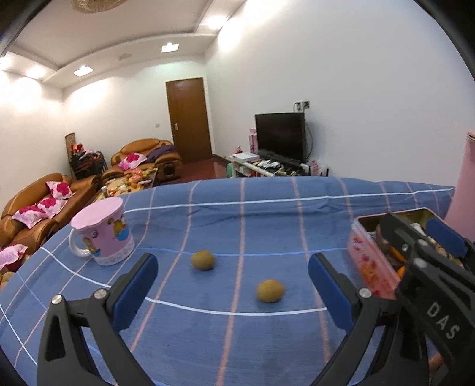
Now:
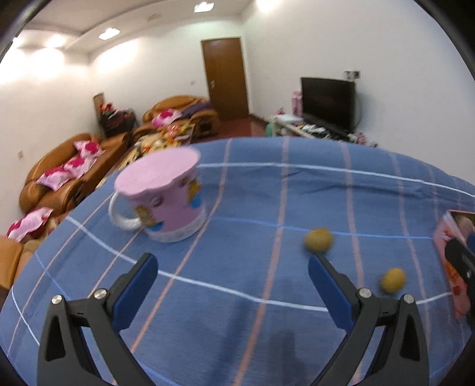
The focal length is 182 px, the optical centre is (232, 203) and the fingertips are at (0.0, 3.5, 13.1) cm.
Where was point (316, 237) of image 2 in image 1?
[197, 257]
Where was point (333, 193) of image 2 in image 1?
[229, 222]
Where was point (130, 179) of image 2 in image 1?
[79, 218]
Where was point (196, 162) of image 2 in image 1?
[119, 207]
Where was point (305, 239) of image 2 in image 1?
[193, 260]
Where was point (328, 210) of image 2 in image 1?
[222, 237]
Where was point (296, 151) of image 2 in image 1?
[201, 192]
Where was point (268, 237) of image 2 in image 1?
[169, 260]
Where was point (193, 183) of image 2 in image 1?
[117, 222]
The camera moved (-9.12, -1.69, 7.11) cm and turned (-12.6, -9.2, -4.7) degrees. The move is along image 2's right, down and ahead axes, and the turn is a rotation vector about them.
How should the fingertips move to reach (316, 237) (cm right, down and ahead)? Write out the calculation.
Match in image 1: (197, 257)
Lens distortion: too large to triangulate
Depth ~ 16.0 cm
Right of the camera ~ 8.1 cm
Down from the camera ~ 3.3 cm
Offset = (right, down, depth) - fingertips = (8.1, 3.3, 16.0) - (0.0, 3.5, 13.1) = (8.1, -0.2, 2.9) cm
Is that point where the fingertips would close? no
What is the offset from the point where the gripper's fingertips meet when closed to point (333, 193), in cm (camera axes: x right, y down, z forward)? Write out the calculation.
Match in image 1: (229, 222)
Lens distortion: too large to triangulate
Depth ~ 21.1 cm
Right of the camera ~ 13.2 cm
Down from the camera ~ -1.3 cm
Offset = (right, down, depth) - fingertips = (13.2, -1.3, 21.1) - (0.0, 3.5, 13.1) = (13.2, -4.8, 8.0) cm
Is that point where the fingertips would close? no
